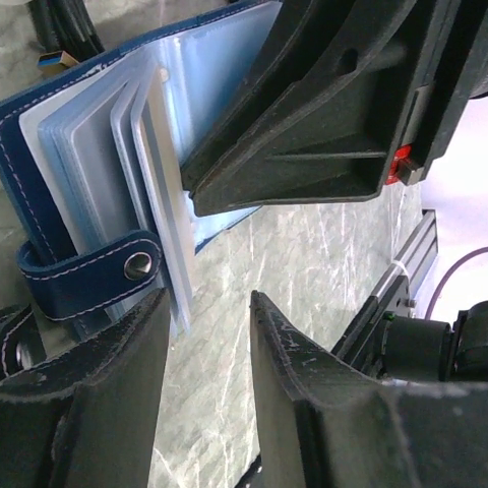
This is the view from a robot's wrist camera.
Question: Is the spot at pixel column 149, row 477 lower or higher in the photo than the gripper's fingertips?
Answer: Lower

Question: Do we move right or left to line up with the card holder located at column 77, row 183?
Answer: Left

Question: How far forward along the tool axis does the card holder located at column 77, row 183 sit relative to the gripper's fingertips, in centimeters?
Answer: About 0.9 cm

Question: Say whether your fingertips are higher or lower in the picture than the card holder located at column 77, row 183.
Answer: Lower

